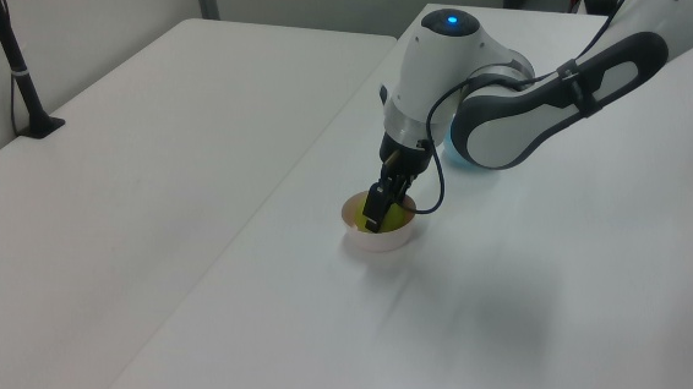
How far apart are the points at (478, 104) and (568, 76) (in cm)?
10.8
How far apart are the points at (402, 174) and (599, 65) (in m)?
0.33
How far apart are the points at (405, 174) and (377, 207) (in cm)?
6.1
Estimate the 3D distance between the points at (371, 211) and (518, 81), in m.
0.29
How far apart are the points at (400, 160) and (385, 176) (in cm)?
4.0
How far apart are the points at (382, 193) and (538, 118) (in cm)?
26.8
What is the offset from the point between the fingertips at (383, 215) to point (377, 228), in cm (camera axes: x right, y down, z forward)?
-0.9, 1.8, -4.2
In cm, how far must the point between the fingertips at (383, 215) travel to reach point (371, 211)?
8.0
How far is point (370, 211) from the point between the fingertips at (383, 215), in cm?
8.1
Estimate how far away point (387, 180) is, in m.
1.06
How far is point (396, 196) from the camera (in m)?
1.08
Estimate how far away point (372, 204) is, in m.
1.05
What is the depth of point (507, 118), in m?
0.86
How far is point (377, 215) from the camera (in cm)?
106.1
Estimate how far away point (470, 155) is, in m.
0.89
